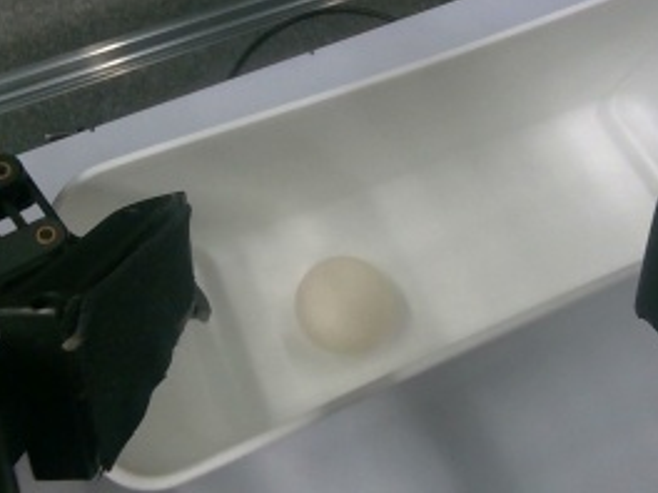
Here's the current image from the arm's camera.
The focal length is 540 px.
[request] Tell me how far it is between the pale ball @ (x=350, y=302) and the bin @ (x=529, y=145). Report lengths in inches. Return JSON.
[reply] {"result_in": 4.9}
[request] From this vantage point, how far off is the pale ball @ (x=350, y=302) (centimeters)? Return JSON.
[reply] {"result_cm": 25.3}
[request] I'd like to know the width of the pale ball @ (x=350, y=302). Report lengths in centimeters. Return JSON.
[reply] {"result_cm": 5.1}
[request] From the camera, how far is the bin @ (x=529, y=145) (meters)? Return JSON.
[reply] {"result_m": 0.283}
